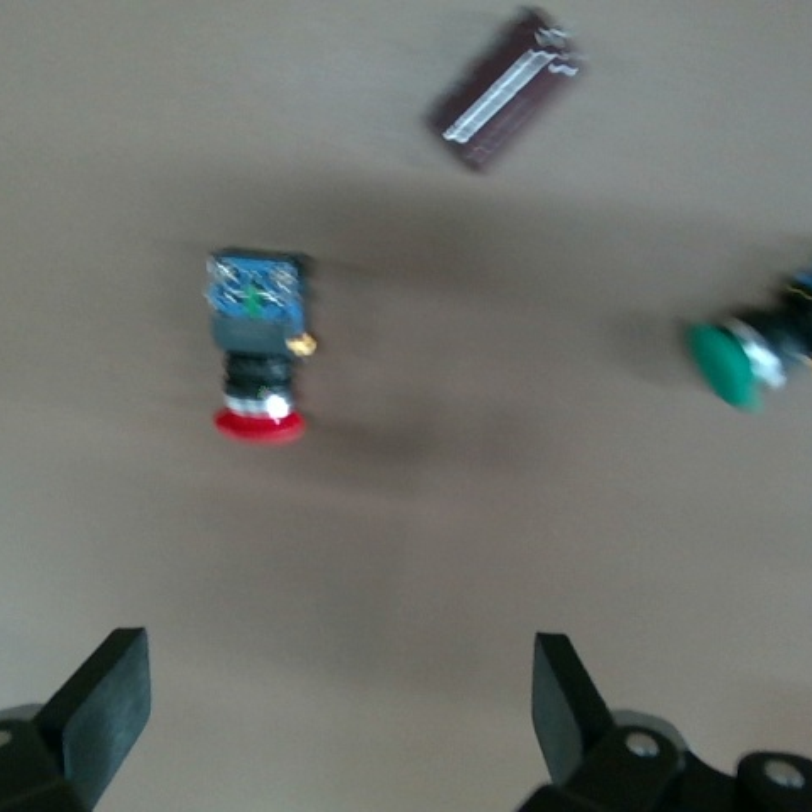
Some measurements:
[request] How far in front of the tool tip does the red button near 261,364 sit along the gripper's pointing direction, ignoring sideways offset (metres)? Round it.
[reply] Approx. 0.12 metres
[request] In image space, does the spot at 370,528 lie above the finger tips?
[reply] Yes
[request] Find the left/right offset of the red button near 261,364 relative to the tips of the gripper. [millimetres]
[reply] Left 42 millimetres
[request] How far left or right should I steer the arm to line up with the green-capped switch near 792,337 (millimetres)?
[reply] Right 170 millimetres
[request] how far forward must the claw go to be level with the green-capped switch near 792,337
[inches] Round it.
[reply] Approx. 4 inches
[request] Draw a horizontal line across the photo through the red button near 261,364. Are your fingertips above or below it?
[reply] Below
